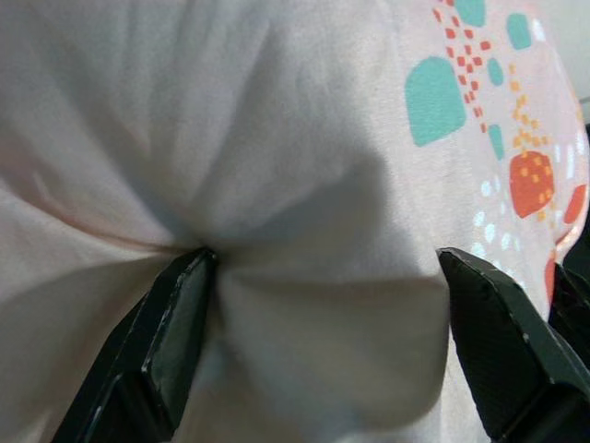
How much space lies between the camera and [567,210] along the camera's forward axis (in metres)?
0.195

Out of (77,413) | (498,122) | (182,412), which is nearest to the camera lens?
(77,413)

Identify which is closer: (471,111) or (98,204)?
(98,204)

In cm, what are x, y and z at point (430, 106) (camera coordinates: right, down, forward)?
(3.8, -3.3, 10.8)

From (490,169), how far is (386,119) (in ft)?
0.262

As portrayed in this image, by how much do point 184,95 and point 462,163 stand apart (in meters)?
0.090

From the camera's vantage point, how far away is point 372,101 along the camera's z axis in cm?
7.9

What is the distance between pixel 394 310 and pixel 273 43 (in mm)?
65

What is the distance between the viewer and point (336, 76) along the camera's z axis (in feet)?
0.245

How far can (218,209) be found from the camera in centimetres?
8.6

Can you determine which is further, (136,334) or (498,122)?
(498,122)

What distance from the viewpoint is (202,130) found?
0.253 ft

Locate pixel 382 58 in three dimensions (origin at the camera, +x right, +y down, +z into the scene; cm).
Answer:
(1.8, -3.5, 8.2)

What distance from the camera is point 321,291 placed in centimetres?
9.1

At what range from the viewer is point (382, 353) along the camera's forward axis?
9.2 cm

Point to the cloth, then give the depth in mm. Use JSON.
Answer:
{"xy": [313, 185], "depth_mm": 84}

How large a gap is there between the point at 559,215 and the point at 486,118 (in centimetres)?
8.1

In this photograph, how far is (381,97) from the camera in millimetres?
81
